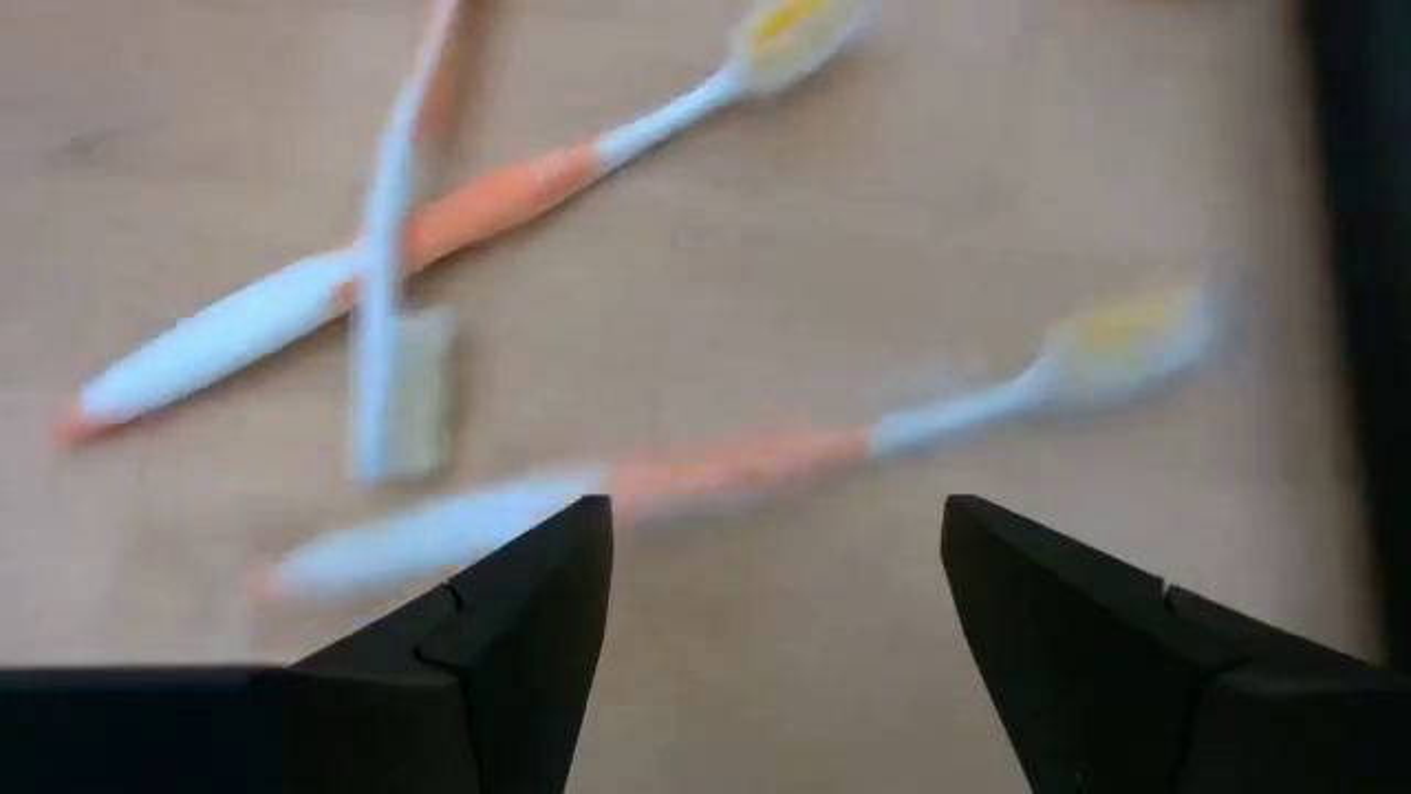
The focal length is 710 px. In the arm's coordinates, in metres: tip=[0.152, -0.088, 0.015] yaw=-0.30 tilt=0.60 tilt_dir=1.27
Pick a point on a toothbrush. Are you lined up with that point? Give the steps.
Toothbrush: pixel (1125, 345)
Where the gripper would land if it went straight down: (765, 529)
Offset right in the picture: about 0.071 m
Offset up in the picture: about 0.035 m
Picture right, in the arm's axes = (cos(yaw), sin(yaw)) = (cos(-0.30), sin(-0.30)) = (0.955, -0.296)
Picture up, in the arm's axes = (-sin(yaw), cos(yaw)) = (0.296, 0.955)
Move = offset right * picture right + offset up * picture up = 0.071 * (0.955, -0.296) + 0.035 * (0.296, 0.955) = (0.078, 0.012) m
Goal = tip + move = (0.152, -0.088) + (0.078, 0.012) = (0.230, -0.076) m
Length of the move = sqrt(0.078^2 + 0.012^2) = 0.079 m
Lined up (within 0.02 m)? 0.079 >= 0.02, so no
